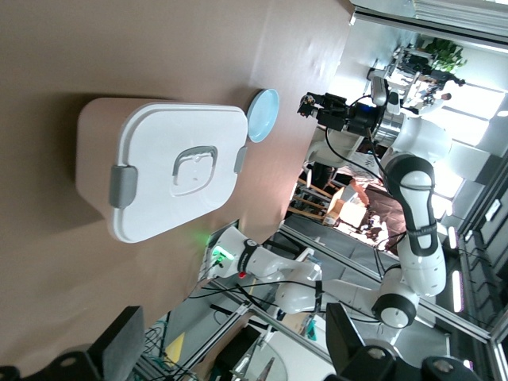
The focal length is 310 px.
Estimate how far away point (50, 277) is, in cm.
58.4
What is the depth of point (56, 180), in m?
0.52
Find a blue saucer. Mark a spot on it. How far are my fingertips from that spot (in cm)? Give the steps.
Where the fingertips would meet: pixel (237, 310), depth ≈ 16.4 cm
Blue saucer: pixel (262, 115), depth ≈ 102.4 cm
Ahead = object depth - fingertip depth = 102.4 - 16.4 = 86.0 cm
Right of the fingertips ≈ 2.9 cm
Down from the fingertips ≈ -32.3 cm
Straight-line distance = sqrt(ahead^2 + right^2 + down^2) = sqrt(86.0^2 + 2.9^2 + (-32.3)^2) = 91.9 cm
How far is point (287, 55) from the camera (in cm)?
101.0
